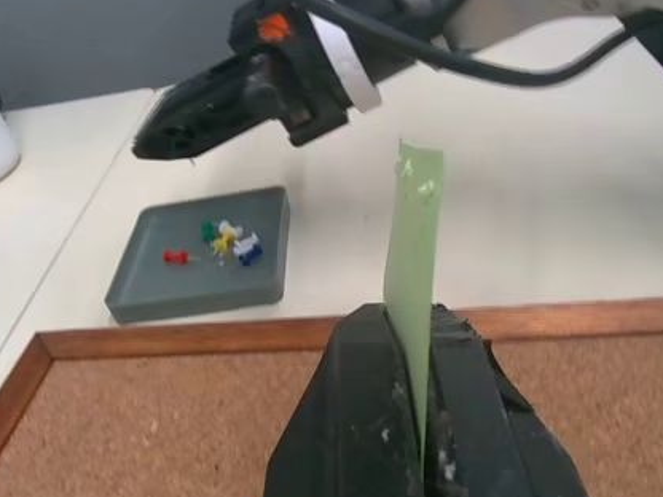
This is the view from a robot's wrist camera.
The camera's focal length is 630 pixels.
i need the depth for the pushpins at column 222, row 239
34.5 centimeters
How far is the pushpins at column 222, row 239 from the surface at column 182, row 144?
6.0 centimeters
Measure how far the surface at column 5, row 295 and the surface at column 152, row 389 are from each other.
15.4 centimeters
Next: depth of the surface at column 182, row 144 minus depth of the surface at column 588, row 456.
11.0 centimeters
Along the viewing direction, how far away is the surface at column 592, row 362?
22.9 centimeters
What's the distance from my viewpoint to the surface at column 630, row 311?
24.2 centimeters
